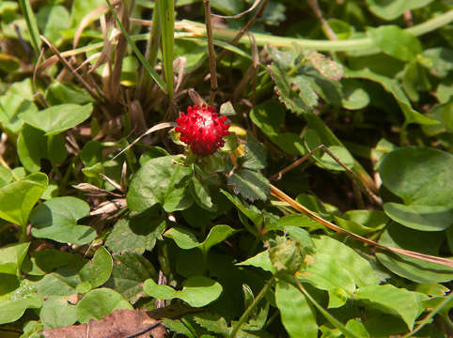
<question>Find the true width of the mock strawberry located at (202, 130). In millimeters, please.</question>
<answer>Roughly 11 millimeters</answer>
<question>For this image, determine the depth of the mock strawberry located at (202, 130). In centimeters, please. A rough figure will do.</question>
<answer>Roughly 13 centimeters</answer>
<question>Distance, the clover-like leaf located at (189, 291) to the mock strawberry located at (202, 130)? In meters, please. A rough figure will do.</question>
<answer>Roughly 0.03 meters</answer>
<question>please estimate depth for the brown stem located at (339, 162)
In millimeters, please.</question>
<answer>Roughly 153 millimeters</answer>
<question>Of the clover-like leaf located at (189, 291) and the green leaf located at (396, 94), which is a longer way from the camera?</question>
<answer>The green leaf</answer>
